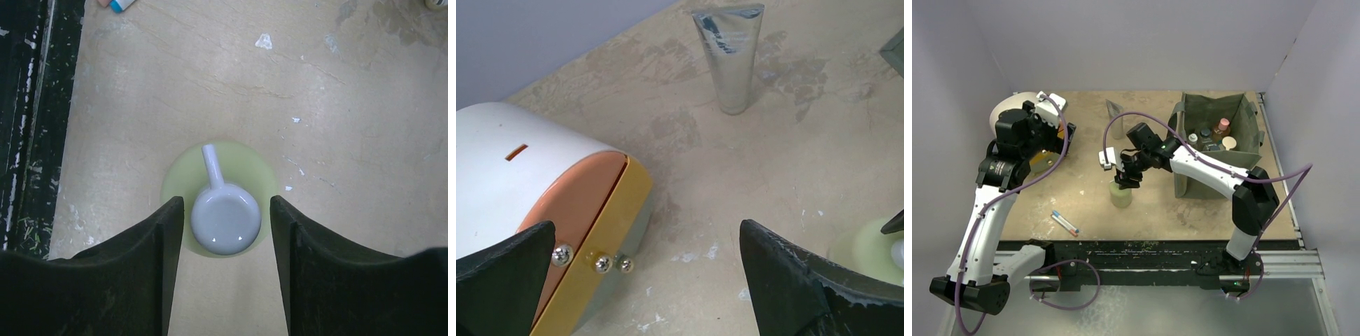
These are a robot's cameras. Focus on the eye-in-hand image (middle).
**Am I, at my fingertips, closer than 50 cm to the silver tube at (731, 54)? (Y/N)**
Y

